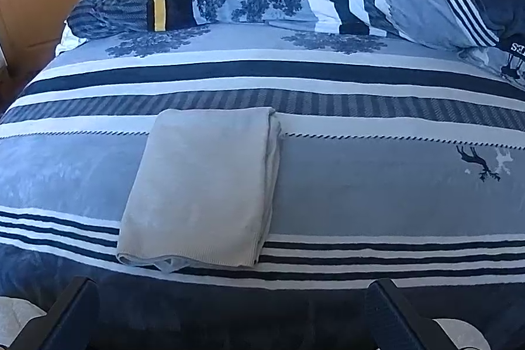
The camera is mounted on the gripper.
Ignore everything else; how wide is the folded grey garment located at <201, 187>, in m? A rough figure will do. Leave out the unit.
0.23
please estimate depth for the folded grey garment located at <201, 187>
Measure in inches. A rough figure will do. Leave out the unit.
22
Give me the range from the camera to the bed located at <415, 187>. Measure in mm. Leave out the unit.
568
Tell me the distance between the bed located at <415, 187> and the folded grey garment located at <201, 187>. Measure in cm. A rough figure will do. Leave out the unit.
36
